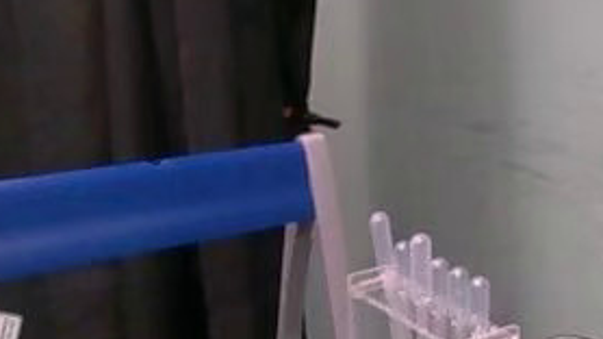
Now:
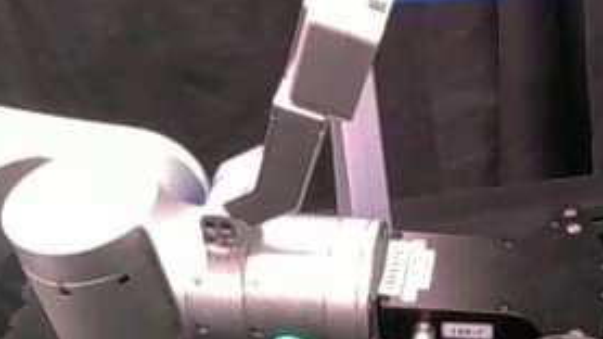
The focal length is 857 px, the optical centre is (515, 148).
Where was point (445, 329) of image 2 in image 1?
out of view
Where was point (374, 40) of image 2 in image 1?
out of view
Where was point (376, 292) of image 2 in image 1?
out of view
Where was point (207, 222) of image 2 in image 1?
out of view
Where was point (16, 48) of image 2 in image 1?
out of view
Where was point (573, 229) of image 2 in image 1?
out of view
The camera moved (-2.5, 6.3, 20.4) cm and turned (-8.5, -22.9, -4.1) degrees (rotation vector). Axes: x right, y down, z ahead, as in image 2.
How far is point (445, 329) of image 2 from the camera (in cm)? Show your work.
Same point in image 1: out of view, so can't triangulate
Estimated depth ≈ 35.4 cm
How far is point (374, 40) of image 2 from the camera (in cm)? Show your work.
Same point in image 1: out of view, so can't triangulate
Estimated depth ≈ 26.6 cm
